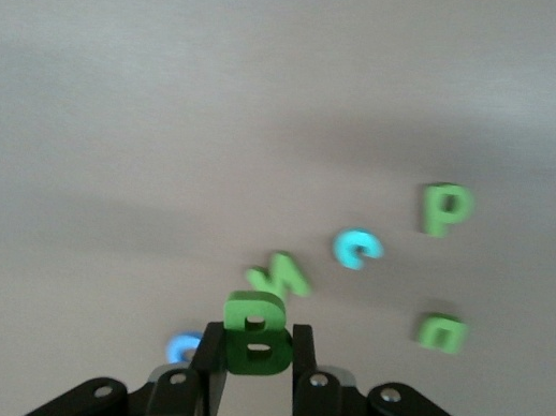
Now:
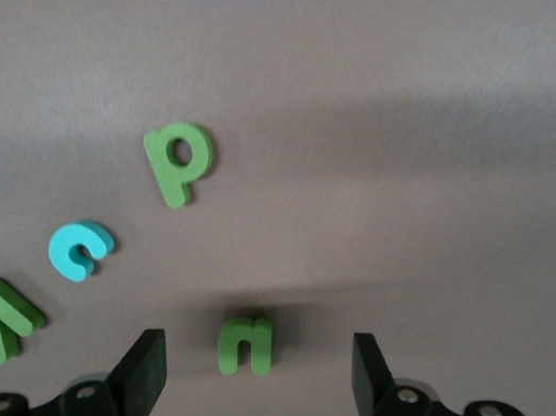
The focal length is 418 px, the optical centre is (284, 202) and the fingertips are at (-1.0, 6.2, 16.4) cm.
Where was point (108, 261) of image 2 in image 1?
[376, 260]
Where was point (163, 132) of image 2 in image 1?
[443, 188]
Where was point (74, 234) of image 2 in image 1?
[359, 238]
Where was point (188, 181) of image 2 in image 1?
[448, 223]
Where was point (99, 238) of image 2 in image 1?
[376, 245]
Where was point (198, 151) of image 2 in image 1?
[467, 208]
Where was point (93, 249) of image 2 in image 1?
[370, 251]
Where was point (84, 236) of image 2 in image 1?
[366, 241]
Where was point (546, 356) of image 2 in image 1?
out of view
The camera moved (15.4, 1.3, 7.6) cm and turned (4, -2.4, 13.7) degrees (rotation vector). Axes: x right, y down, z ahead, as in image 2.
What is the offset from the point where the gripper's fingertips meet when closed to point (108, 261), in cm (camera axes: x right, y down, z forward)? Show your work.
In image 1: (376, 260)
Lens distortion: small
Without the rotation = (376, 260) rotated by (-4, 2.4, -13.7) degrees = (410, 264)
Shift in x = 410 - 108 = 302 px
Pixels from centre = 410 - 284 = 126 px
Depth = (focal length * move right - pixels from centre * move ahead) / shift = (418 * 15.4 - 126 * 7.6) / 302 = (6437.2 - 957.6) / 302 = 5479.6 / 302 = 18.1 cm
Right of the camera = (x - centre x) * depth / focal length = (108 - 284) * 18.1 / 418 = -7.6 cm
Down from the camera = (y - centre y) * depth / focal length = (261 - 202) * 18.1 / 418 = 2.6 cm
Offset = (right, down, depth) - fingertips = (-7.6, 2.6, 18.1) - (-1.0, 6.2, 16.4) = (-6.6, -3.6, 1.7) cm
Between the fingers? no
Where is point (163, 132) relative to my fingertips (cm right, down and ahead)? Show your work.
In image 1: (443, 188)
Lens distortion: small
Without the rotation = (443, 188) rotated by (-4, 2.4, -13.7) degrees = (458, 177)
Shift in x = 458 - 163 = 295 px
Pixels from centre = 458 - 284 = 174 px
Depth = (focal length * move right - pixels from centre * move ahead) / shift = (418 * 15.4 - 174 * 7.6) / 295 = (6437.2 - 1322.4) / 295 = 5114.8 / 295 = 17.3 cm
Right of the camera = (x - centre x) * depth / focal length = (163 - 284) * 17.3 / 418 = -5.0 cm
Down from the camera = (y - centre y) * depth / focal length = (132 - 202) * 17.3 / 418 = -2.9 cm
Offset = (right, down, depth) - fingertips = (-5.0, -2.9, 17.3) - (-1.0, 6.2, 16.4) = (-4.0, -9.1, 0.9) cm
Between the fingers? no
